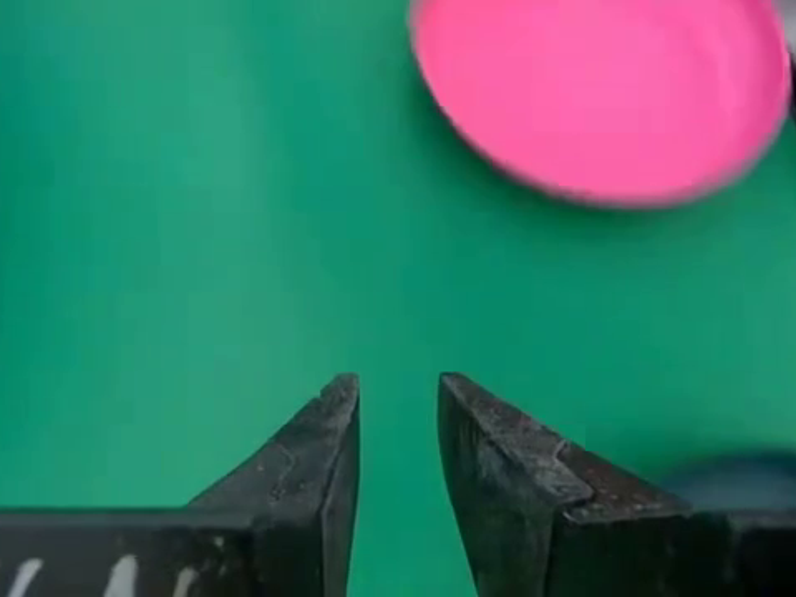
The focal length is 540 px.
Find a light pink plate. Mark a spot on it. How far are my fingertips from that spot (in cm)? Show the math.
Where the fingertips would meet: at (400, 397), depth ≈ 11.0 cm
Light pink plate: at (617, 97), depth ≈ 31.4 cm
Forward = object depth − fingertip depth = 31.4 − 11.0 = 20.4 cm
Right of the fingertips ≈ 14.7 cm
Down from the fingertips ≈ -14.1 cm
Straight-line distance = √(forward² + right² + down²) = √(20.4² + 14.7² + (-14.1)²) = 28.8 cm
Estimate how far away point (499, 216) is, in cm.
29.3
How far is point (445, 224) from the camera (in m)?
0.290
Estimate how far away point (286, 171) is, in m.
0.296
